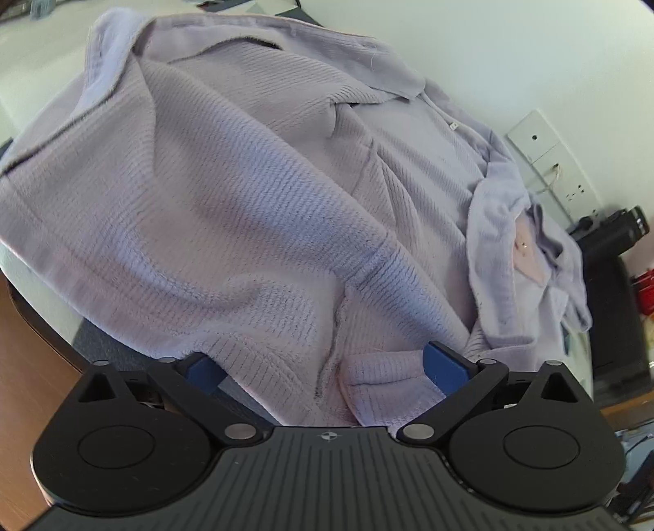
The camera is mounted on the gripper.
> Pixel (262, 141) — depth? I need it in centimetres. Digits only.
16.7
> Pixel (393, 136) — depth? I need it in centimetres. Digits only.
31.7
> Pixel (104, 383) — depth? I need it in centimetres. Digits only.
7.5
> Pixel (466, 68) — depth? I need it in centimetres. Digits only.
42.2
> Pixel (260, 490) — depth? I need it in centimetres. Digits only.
4.3
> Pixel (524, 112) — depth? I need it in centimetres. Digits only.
43.8
